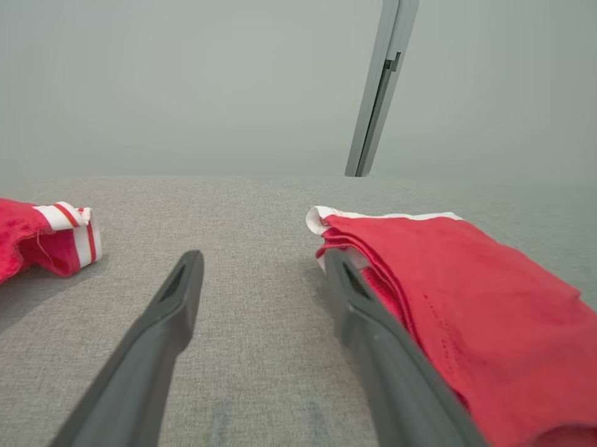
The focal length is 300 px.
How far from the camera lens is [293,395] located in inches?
6.23

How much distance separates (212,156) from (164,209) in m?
0.391

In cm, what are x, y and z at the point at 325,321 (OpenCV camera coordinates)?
(1.8, 6.5, 20.0)

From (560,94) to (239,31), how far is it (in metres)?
0.722

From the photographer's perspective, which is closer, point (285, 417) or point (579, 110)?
point (285, 417)

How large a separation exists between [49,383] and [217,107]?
22.27 inches

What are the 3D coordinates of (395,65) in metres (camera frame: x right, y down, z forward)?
(0.195, -0.319, 0.641)

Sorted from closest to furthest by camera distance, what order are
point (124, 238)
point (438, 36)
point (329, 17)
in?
point (124, 238), point (329, 17), point (438, 36)

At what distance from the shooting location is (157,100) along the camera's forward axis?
578mm

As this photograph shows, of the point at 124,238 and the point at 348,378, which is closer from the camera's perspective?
the point at 348,378

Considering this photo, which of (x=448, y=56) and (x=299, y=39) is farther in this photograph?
(x=448, y=56)

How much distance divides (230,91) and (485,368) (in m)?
0.603

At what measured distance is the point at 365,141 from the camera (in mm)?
727

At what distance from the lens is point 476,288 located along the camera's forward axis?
173 mm

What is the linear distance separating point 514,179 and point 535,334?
32.87 inches

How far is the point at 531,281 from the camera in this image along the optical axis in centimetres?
18.7

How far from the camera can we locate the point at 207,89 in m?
0.586

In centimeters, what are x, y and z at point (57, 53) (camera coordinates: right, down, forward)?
(-42.5, -30.4, 50.1)

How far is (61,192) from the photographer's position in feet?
1.052

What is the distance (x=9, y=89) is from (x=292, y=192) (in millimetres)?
589

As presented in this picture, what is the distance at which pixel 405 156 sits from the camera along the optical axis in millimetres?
758

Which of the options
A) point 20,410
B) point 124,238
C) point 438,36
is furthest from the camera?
point 438,36

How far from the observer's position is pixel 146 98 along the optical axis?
1.875ft
